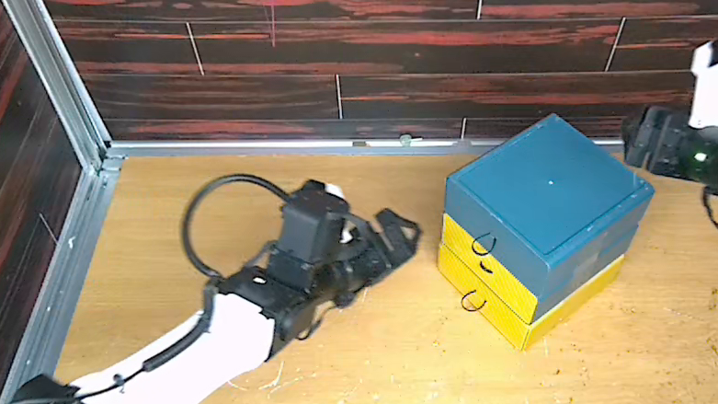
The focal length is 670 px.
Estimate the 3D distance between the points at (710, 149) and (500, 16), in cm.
48.3
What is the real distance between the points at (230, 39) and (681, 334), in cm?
82.1
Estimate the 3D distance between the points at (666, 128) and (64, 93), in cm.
94.3
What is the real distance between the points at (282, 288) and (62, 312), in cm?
56.9
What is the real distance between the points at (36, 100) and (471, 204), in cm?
73.4
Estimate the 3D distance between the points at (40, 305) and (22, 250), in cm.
10.0
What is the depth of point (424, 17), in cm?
103.9
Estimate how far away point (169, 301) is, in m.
1.027
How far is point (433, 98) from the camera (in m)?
1.176
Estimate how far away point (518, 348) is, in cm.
96.7
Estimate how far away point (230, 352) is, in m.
0.621
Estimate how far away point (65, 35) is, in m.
1.084
